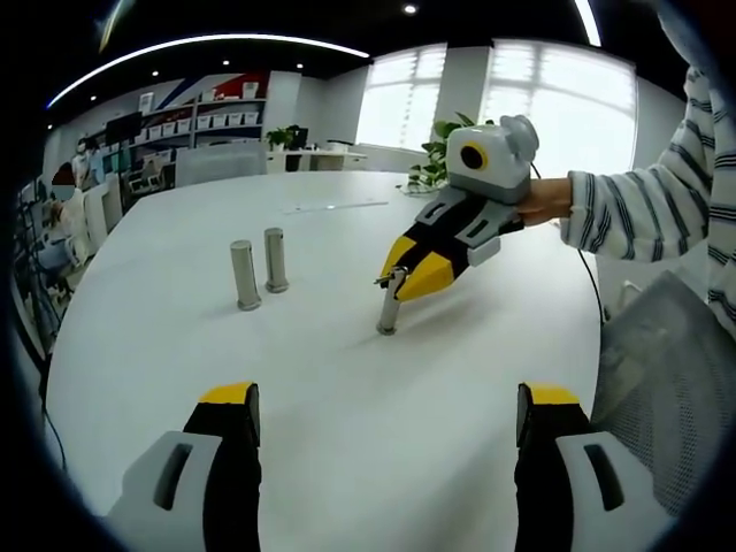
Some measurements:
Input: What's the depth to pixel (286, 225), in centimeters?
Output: Roughly 40.1 cm from the viewpoint.
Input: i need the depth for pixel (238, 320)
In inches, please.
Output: Pixel (238, 320) sits about 7.7 in away.
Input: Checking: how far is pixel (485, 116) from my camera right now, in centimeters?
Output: Maybe 211.7 cm.
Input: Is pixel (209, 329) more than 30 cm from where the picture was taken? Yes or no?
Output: No.
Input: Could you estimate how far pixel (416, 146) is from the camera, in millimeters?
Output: Looks like 2978 mm.
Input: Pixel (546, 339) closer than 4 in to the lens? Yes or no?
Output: No.
